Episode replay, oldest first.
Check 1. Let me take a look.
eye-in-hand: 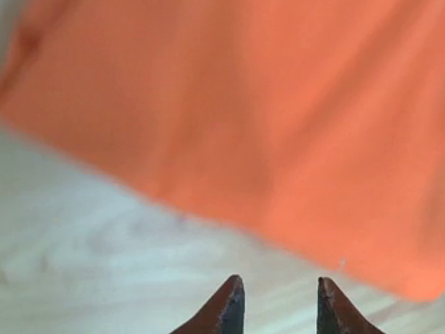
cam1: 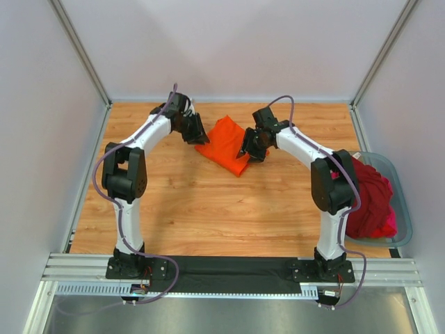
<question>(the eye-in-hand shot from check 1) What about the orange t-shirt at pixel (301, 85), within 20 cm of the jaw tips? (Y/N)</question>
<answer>Y</answer>
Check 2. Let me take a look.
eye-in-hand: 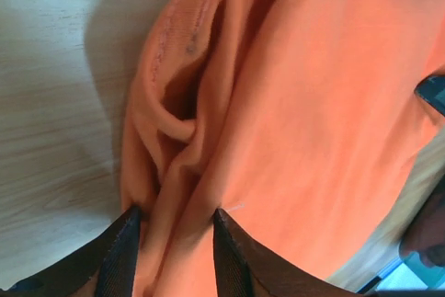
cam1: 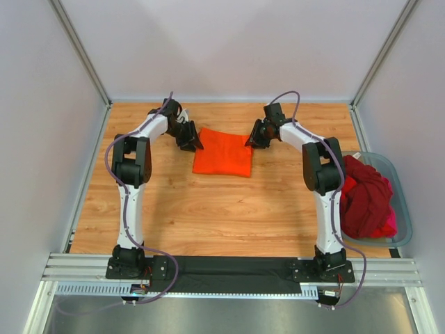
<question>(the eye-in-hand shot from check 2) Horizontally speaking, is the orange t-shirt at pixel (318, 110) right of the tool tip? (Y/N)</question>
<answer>Y</answer>
